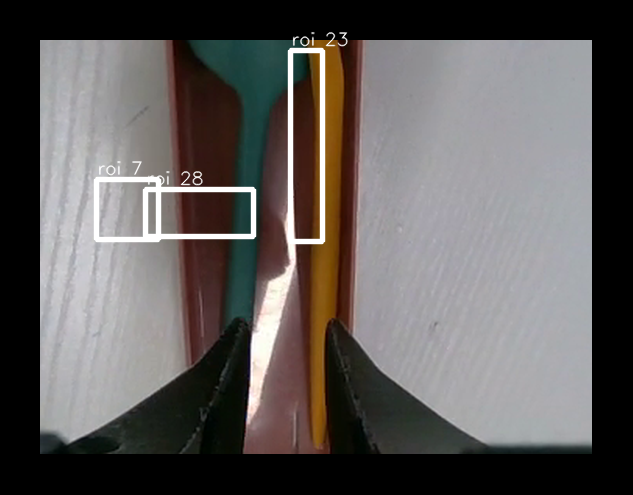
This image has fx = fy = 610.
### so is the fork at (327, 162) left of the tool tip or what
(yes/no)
no

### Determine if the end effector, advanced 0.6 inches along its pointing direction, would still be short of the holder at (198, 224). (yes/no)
yes

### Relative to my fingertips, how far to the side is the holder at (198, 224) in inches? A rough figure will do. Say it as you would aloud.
left one inch

